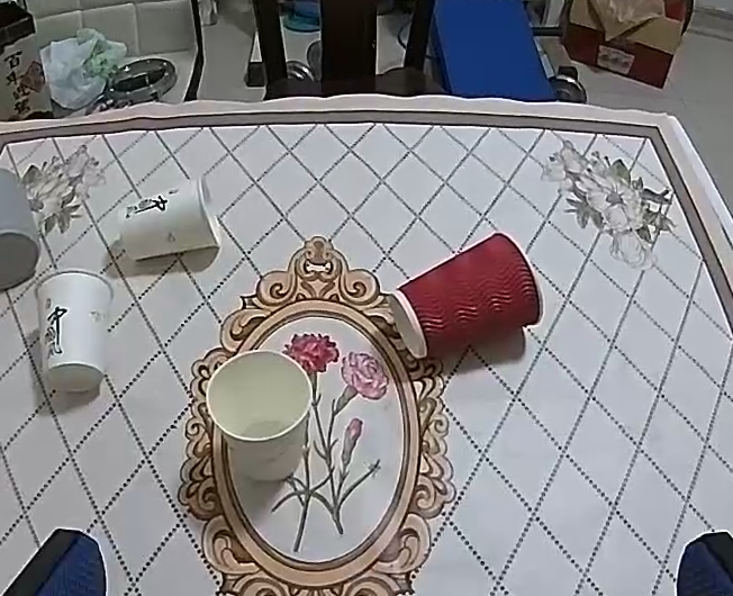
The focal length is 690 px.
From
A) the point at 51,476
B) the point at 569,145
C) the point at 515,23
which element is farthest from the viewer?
the point at 515,23

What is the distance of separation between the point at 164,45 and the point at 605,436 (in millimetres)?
1359

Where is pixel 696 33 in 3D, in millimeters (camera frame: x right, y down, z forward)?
(1391, -1150, 2568)

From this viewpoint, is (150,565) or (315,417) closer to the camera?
(150,565)

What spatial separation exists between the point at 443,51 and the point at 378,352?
1.437 meters

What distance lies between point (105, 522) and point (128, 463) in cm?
5.5

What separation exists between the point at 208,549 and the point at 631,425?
37.5 cm

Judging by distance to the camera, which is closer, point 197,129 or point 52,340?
point 52,340

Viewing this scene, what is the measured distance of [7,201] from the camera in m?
0.645

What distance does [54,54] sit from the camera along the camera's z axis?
1.308m

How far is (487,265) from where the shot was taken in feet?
1.919

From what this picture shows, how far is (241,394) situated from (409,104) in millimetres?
504

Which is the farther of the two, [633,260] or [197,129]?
[197,129]

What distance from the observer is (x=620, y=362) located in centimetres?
62.0

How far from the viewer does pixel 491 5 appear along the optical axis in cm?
199.2

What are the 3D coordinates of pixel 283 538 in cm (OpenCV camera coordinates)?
(-6.5, 18.5, 51.1)

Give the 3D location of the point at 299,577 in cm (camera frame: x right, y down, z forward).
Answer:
(-5.2, 21.0, 49.3)

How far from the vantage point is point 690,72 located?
235.8cm

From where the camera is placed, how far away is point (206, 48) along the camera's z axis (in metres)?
2.275

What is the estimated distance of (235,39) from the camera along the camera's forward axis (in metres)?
2.313

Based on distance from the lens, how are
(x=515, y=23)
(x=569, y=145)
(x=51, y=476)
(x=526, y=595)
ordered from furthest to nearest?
1. (x=515, y=23)
2. (x=569, y=145)
3. (x=51, y=476)
4. (x=526, y=595)

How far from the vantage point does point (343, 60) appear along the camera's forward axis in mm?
1439

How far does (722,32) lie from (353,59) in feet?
6.714
